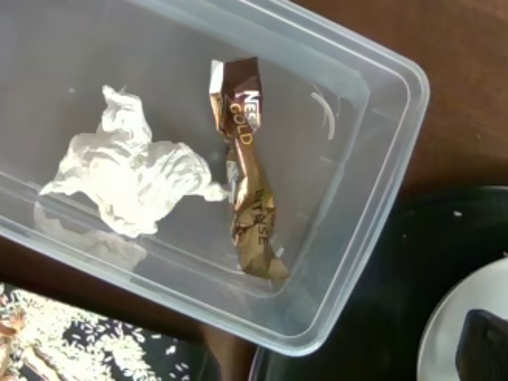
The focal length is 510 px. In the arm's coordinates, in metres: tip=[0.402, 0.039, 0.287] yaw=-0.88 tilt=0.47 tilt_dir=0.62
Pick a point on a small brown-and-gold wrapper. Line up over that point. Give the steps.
Small brown-and-gold wrapper: at (236, 82)
Spot straight below the gripper: (203, 212)
Gap right in the image ≈ 0.021 m
Gap up in the image ≈ 0.093 m
Image right, in the arm's axes = (cos(yaw), sin(yaw)) = (cos(-0.88), sin(-0.88)) = (0.637, -0.771)
Image up, in the arm's axes = (-sin(yaw), cos(yaw)) = (0.771, 0.637)
Move = gap right × image right + gap up × image up = 0.021 × (0.637, -0.771) + 0.093 × (0.771, 0.637) = (0.085, 0.043) m
Goal = tip + move = (0.402, 0.039) + (0.085, 0.043) = (0.487, 0.082) m
Distance to move = √(0.085² + 0.043²) = 0.095 m
Lined up before moving (within 0.02 m)? 0.095 ≥ 0.02, so no
